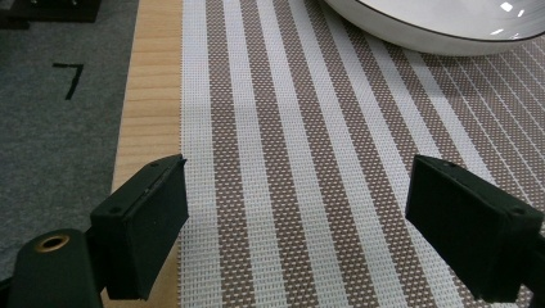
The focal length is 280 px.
Depth-wise, how much farther is the point at (514, 108) than the point at (368, 259)? (Unit: millimeters)
56 millimetres
How much farther into the scene does the point at (302, 58) lie than the point at (444, 154)? (Unit: millimeters)
24 millimetres
The point at (271, 270) is it farther from camera than the point at (230, 81)? Reply YES or NO.
NO
how far away is the point at (368, 259) from the point at (444, 154)
(Unit: millimeters)
72 millimetres
How far is the point at (232, 27) from where the picture was taken? (Unit: millimeters)
173 millimetres
